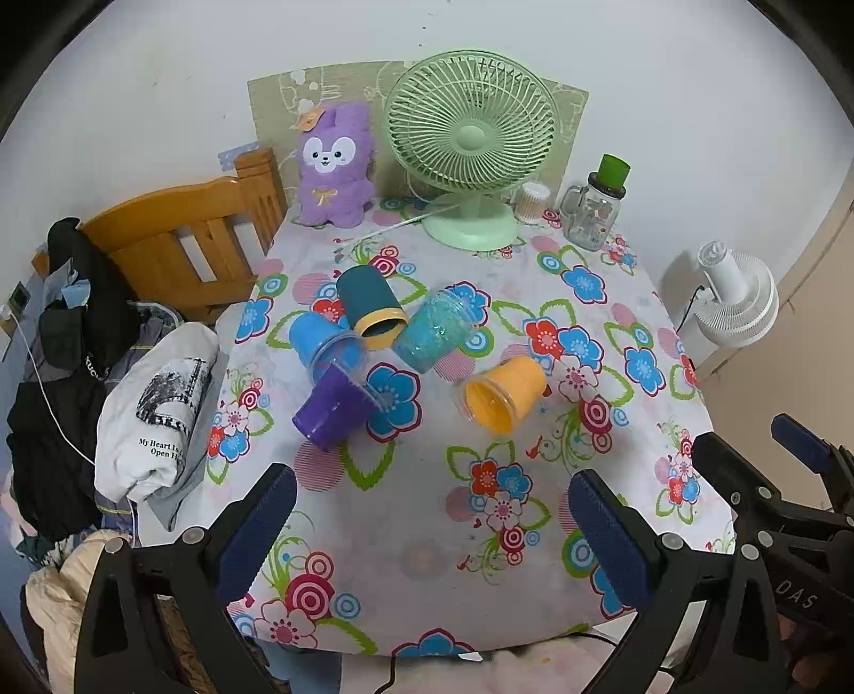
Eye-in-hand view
**Question:** Suppose a toy car drives from the green lid straight to the photo's right side. Does it have to cross the middle of the photo?
**Answer:** No.

**Question:** To drag a selection box from the center of the green lid to the center of the orange cup located at (523, 386) in top-origin pixel coordinates, would the y displacement be positive or negative?
**Answer:** Positive.

**Question:** Pulling the green lid to centre it in the picture: is the leading edge its left or right side?
**Answer:** Left.

**Question:** Scanning the photo bottom row first and moving up, which gets encountered later, the green lid or the purple cup located at (339, 405)?
**Answer:** The green lid.

**Question:** Once the picture is rotated 180 degrees, which would have the smaller top-origin y pixel value, the orange cup located at (523, 386) or the purple plush toy?
**Answer:** The orange cup.

**Question:** Which direction, right or left, would the orange cup located at (523, 386) need to go to end up on the other side of the purple cup located at (339, 405) as seen by the camera?
**Answer:** Left.

